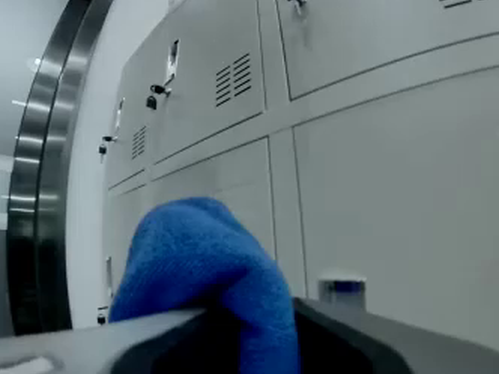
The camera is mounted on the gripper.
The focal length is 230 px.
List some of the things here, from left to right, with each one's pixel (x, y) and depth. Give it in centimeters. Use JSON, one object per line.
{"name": "grey metal locker", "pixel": [123, 212], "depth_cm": 46.9}
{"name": "grey metal locker", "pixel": [133, 123], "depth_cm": 50.6}
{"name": "grey metal locker", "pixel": [239, 177], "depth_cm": 26.4}

